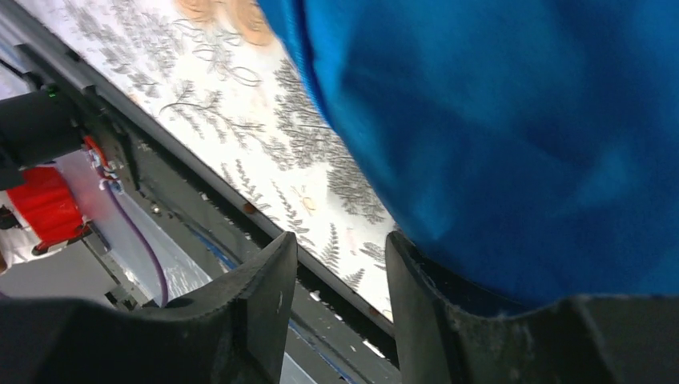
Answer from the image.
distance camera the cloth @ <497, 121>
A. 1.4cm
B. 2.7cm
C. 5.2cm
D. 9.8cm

D. 9.8cm

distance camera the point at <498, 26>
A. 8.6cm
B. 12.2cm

A. 8.6cm

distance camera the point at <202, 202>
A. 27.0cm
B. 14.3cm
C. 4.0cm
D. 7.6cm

A. 27.0cm

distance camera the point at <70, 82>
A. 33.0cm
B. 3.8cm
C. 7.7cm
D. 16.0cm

A. 33.0cm

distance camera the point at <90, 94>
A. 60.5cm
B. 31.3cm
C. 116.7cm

B. 31.3cm

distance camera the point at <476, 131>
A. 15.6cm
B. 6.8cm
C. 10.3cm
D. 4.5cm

C. 10.3cm

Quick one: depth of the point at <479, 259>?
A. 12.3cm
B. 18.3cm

A. 12.3cm

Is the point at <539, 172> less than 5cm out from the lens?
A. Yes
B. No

B. No

